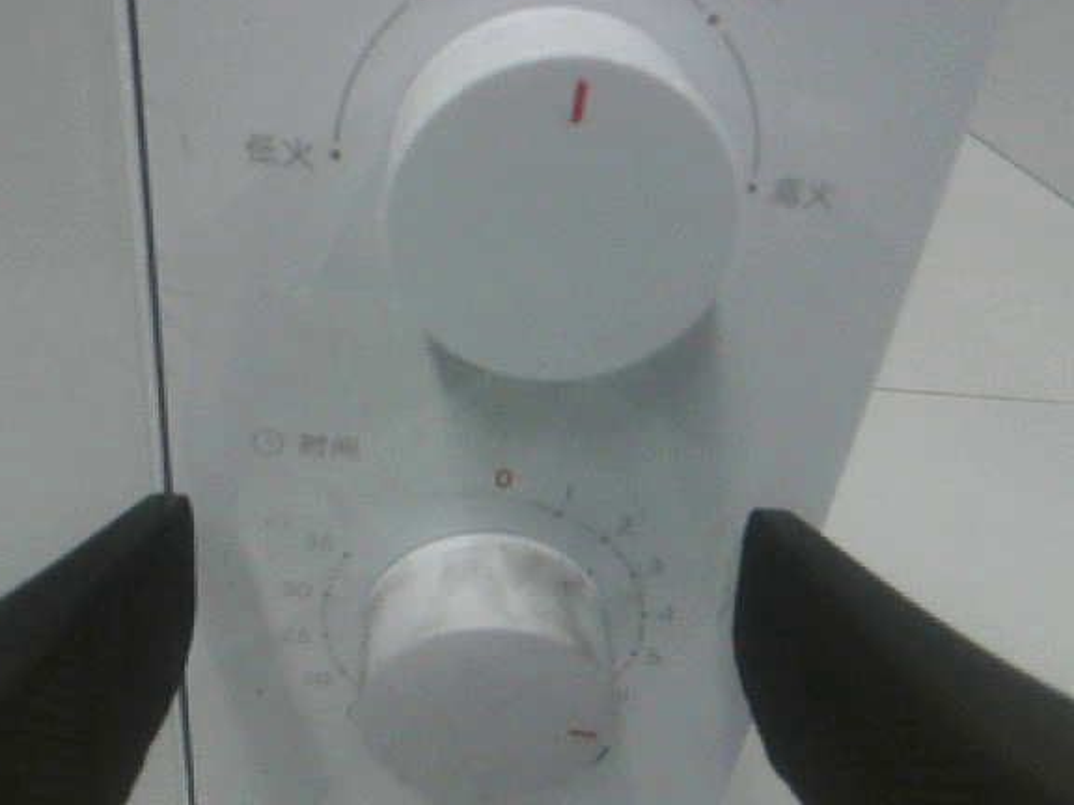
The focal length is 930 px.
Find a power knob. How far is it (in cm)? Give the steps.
Location: (562, 218)
Edge pixels: (561, 8), (561, 379)
Size in pixels = 379 − 8 = 371 px
Actual size ≈ 3.9 cm
Depth = focal length × actual size ÷ size in pixels = 930 × 3.9 ÷ 371 = 9.8 cm
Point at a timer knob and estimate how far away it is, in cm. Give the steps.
Location: (487, 658)
Edge pixels: (362, 667), (614, 667)
Size in pixels = 614 − 362 = 252 px
Actual size ≈ 3.4 cm
Depth = focal length × actual size ÷ size in pixels = 930 × 3.4 ÷ 252 = 12.5 cm
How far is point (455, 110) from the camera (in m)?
0.09
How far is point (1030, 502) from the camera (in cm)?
35.4
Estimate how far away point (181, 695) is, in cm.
14.9
